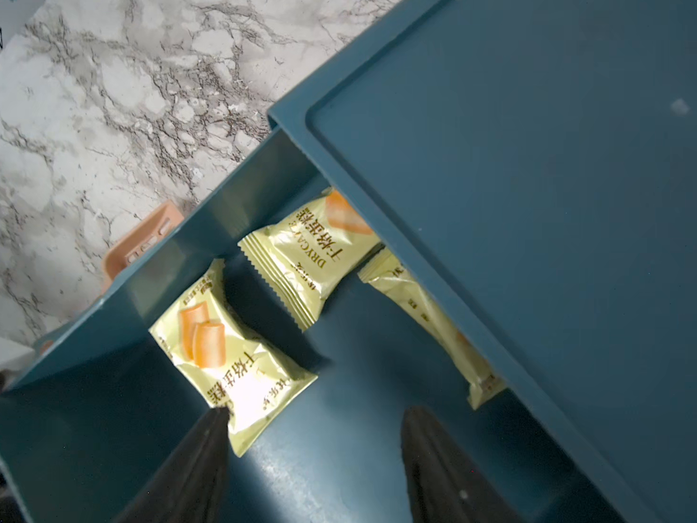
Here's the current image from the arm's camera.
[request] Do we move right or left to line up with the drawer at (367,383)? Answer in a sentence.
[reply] Compared with the jaws, the drawer at (367,383) is off to the right.
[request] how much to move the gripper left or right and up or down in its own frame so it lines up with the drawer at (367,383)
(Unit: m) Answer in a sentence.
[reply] Aligning the claw with the drawer at (367,383) in the end effector's frame takes 0.029 meters right and 0.039 meters down.
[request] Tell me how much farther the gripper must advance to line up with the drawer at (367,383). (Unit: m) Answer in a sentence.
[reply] Along the gripper's pointing direction, the drawer at (367,383) lies ahead of the fingertips by 0.051 meters.
